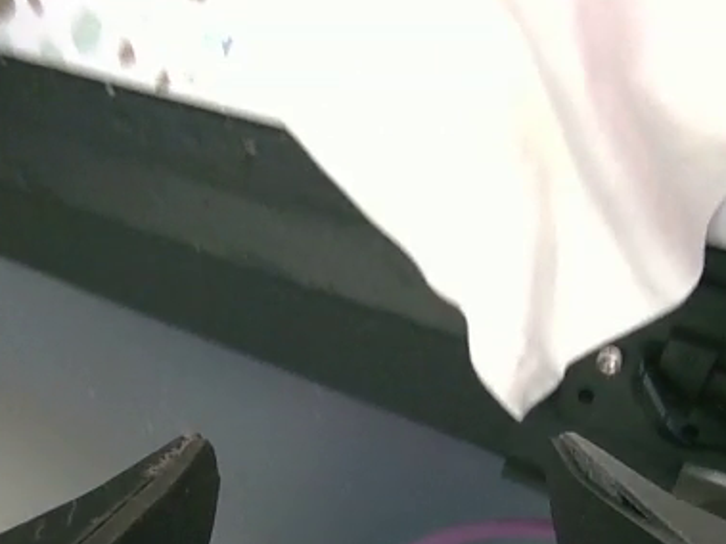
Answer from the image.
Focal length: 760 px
What's the z-distance of point (211, 261) from the camera? Use a full sentence.
Answer: Looking through the camera, point (211, 261) is about 35.5 cm away.
whats closer to the camera point (336, 466) or point (610, 408)
Use a full sentence.
Answer: Weighing point (336, 466) against point (610, 408) for camera distance, the nearer is point (610, 408).
How far back from the lens is point (263, 535)? Use a full sentence.
Answer: From where the picture was taken, point (263, 535) is about 41.1 cm away.
Could you estimate how far point (705, 470) is from the camera? Use a full sentence.
Answer: The range from the camera to point (705, 470) is 27.4 cm.
I need to know which is nearer the camera, point (90, 453) or point (332, 297). Use a full sentence.
Answer: Of point (332, 297) and point (90, 453), the one nearer the lens is point (332, 297).
